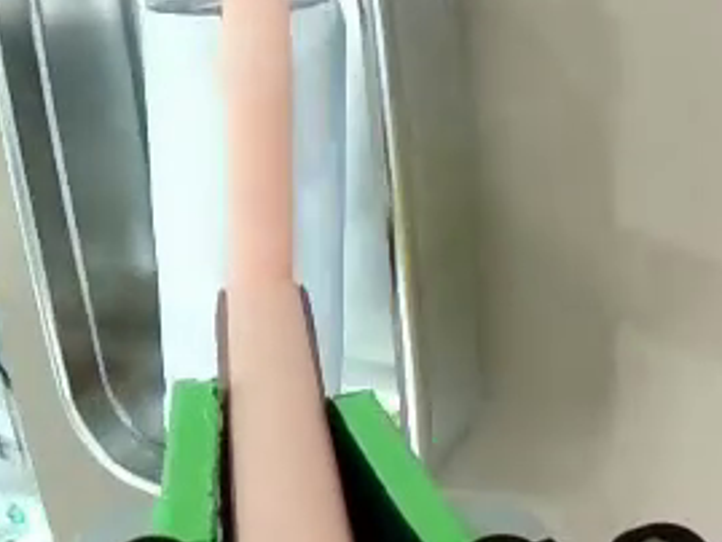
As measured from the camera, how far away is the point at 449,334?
239mm

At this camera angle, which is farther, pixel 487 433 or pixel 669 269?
pixel 487 433

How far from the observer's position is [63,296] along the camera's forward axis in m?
0.282

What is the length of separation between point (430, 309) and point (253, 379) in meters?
0.073

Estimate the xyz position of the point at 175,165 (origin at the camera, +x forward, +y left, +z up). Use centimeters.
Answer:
(20.7, 4.0, 2.3)

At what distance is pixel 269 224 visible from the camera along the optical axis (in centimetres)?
18.3

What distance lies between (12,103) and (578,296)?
16.3 centimetres

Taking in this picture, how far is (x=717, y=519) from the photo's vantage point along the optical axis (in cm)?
24.6

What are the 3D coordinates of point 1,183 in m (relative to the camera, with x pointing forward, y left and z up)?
(0.365, 0.142, 0.033)

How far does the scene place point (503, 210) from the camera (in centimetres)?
25.0

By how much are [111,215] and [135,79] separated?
0.043 m

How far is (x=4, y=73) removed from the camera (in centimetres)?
25.3

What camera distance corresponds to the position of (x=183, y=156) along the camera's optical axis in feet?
0.673

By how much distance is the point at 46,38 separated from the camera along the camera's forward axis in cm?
26.3

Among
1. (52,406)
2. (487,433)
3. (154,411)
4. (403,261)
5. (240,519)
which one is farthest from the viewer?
(52,406)

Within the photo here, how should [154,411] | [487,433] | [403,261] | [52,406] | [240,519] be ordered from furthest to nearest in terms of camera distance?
[52,406]
[154,411]
[487,433]
[403,261]
[240,519]

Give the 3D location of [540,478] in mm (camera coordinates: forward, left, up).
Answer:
(273, -52, -60)

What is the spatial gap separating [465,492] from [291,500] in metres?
0.163

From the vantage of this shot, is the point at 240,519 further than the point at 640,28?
No

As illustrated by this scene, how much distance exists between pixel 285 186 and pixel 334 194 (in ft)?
0.083

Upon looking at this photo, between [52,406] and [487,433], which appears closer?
[487,433]

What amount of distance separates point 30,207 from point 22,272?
0.118m

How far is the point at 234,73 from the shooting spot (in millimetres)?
183
